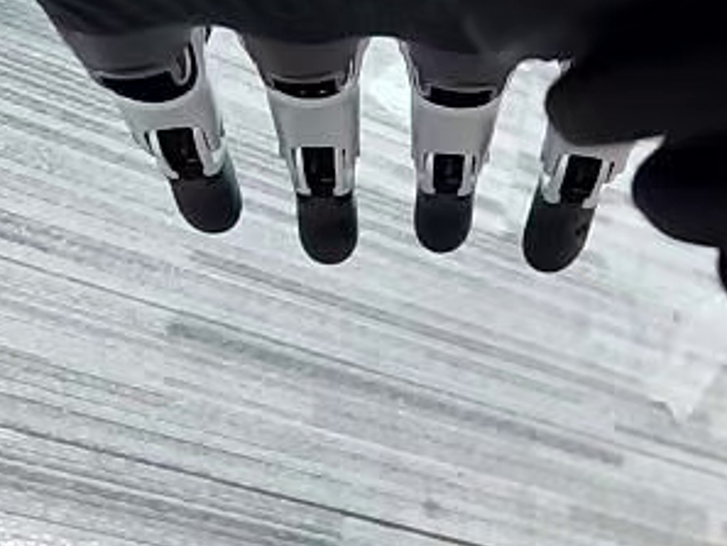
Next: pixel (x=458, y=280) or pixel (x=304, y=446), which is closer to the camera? pixel (x=304, y=446)
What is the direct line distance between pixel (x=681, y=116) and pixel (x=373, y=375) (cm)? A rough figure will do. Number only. 62
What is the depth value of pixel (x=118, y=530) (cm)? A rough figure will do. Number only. 58
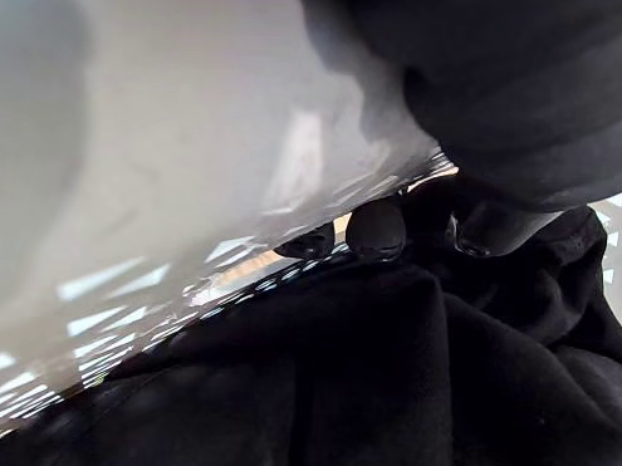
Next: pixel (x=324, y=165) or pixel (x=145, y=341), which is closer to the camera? pixel (x=324, y=165)
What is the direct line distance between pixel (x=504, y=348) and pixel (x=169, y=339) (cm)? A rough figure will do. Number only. 9
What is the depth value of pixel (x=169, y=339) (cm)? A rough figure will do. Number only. 12
